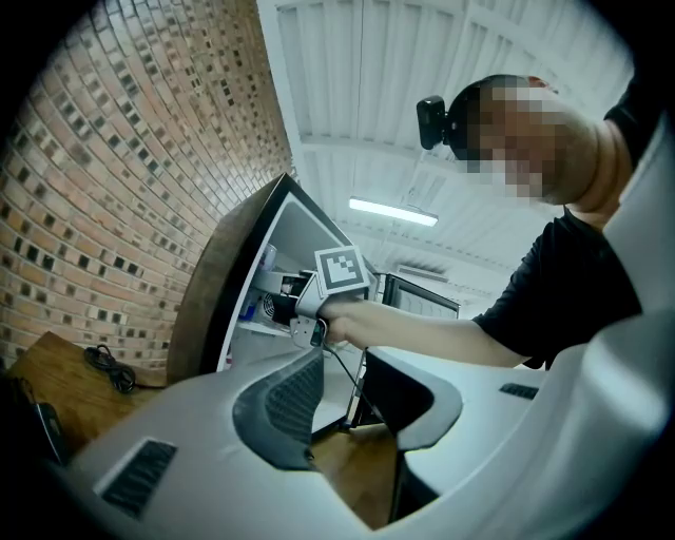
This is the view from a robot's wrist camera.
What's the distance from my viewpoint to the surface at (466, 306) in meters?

Around 4.7 m.

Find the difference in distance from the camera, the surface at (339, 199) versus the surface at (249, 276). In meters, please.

The surface at (339, 199) is farther by 2.5 m.

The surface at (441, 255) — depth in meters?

It's roughly 3.0 m from the lens.

